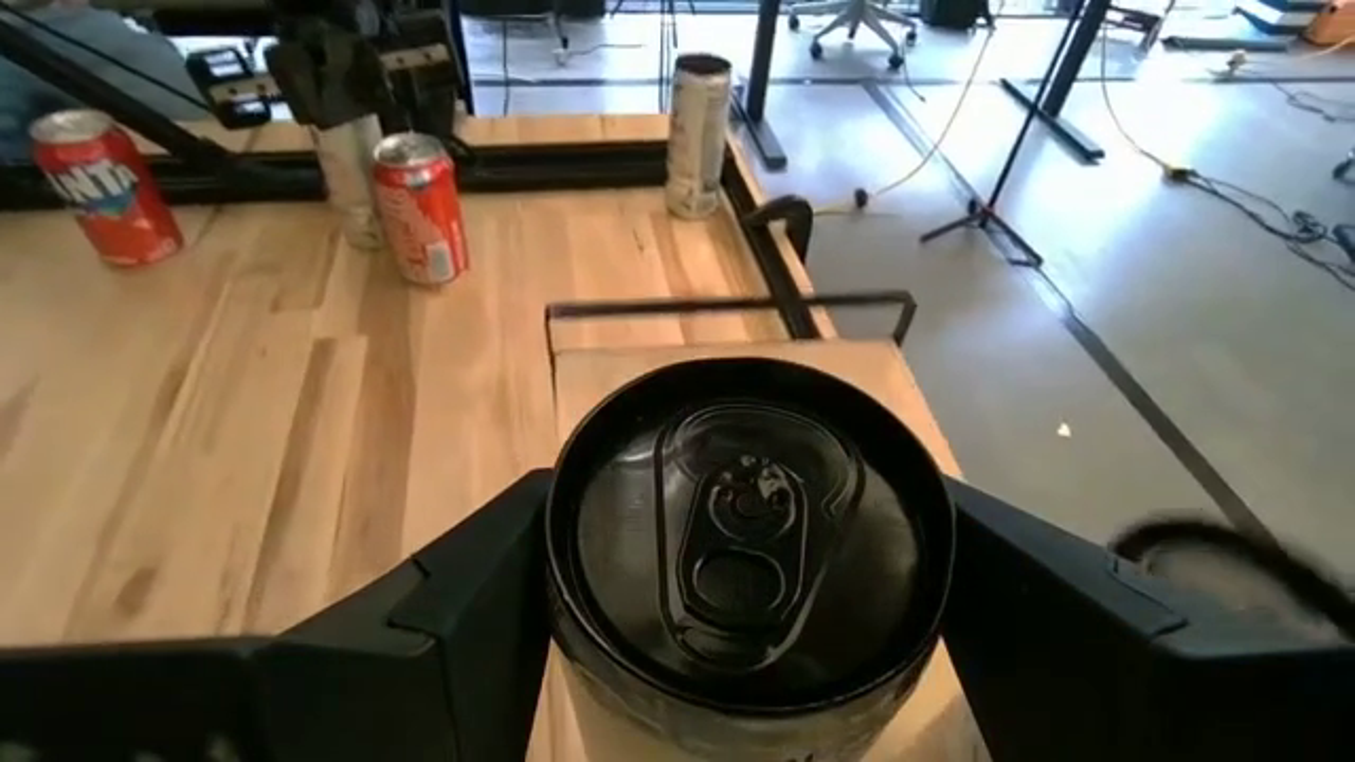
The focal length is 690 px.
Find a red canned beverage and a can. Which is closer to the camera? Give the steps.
Red canned beverage: pixel (87, 157), depth ≈ 54.4 cm
Can: pixel (703, 77), depth ≈ 64.1 cm
Comparison: 54.4 < 64.1
Closer: red canned beverage
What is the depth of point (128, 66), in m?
0.753
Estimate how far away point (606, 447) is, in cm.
10.2
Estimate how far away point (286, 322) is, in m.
0.587
